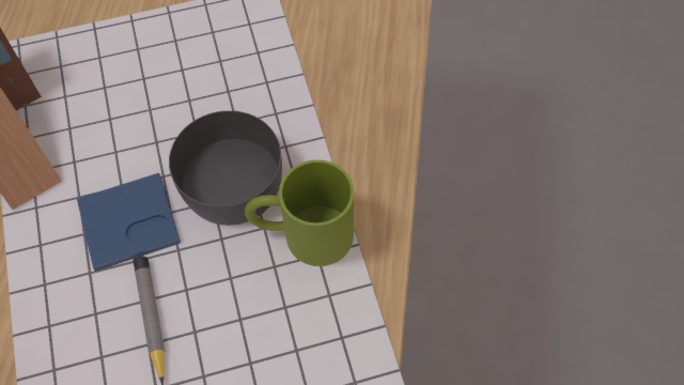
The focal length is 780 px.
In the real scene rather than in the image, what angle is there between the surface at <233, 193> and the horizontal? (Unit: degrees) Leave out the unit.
0
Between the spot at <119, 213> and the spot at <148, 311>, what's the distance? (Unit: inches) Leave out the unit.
5
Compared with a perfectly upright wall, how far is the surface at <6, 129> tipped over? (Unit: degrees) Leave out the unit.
43
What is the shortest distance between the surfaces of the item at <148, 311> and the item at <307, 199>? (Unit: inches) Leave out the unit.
4
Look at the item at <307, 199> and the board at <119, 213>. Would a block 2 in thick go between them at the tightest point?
Yes
